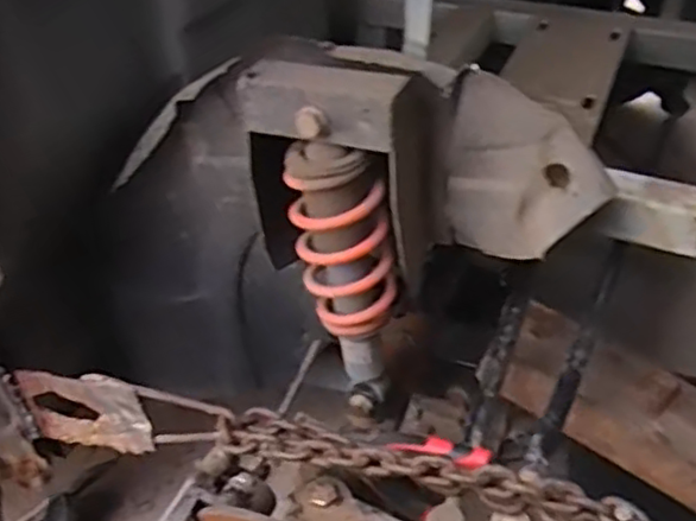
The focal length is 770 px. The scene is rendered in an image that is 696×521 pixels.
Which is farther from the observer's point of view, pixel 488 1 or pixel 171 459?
pixel 171 459

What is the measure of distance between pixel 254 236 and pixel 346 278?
16.3cm

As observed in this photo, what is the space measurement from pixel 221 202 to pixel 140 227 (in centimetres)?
9.5

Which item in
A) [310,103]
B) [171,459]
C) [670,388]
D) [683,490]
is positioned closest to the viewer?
[310,103]

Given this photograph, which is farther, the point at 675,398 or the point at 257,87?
the point at 675,398

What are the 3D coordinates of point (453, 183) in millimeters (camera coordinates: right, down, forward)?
(85, -63, 624)

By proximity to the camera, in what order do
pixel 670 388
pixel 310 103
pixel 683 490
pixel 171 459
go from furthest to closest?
pixel 171 459 → pixel 670 388 → pixel 683 490 → pixel 310 103

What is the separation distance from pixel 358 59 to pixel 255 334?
0.38m

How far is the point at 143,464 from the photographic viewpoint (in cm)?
98.3

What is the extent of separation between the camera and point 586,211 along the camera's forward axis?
1.870 feet

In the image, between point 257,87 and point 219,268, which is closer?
point 257,87

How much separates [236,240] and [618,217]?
37.0cm

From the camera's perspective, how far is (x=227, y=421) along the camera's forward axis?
2.173 ft

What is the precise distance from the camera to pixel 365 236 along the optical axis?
619mm

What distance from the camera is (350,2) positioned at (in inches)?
35.71

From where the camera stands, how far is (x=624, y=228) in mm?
607

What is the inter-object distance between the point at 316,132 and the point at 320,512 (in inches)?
12.69

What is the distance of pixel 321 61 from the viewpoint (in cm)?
60.1

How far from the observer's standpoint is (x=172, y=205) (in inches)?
29.87

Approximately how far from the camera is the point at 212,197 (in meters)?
0.75

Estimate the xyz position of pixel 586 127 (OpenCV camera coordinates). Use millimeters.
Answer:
(206, -115, 664)

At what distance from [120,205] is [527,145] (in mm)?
399

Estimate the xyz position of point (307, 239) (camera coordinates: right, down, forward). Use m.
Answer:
(-0.035, -0.018, 0.653)
